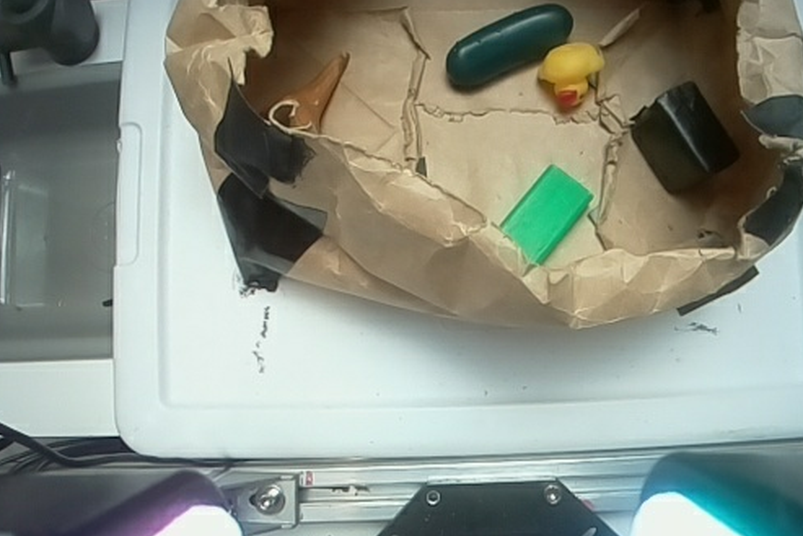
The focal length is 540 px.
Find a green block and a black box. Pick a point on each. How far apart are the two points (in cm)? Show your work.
Green block: pixel (548, 212), depth: about 28.7 cm
Black box: pixel (683, 136), depth: about 25.8 cm
Offset in the image plane: about 6.9 cm
Depth offset = 28.7 - 25.8 = 2.9 cm
Straight-line distance = sqrt(offset in the image plane^2 + depth offset^2) = sqrt(6.9^2 + 2.9^2) = 7.5 cm
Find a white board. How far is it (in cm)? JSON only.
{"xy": [463, 388], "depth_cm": 29.5}
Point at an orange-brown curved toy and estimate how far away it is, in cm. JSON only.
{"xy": [318, 83], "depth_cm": 29.8}
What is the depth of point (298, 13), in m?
0.307
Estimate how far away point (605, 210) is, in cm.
29.6
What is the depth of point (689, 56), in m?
0.294
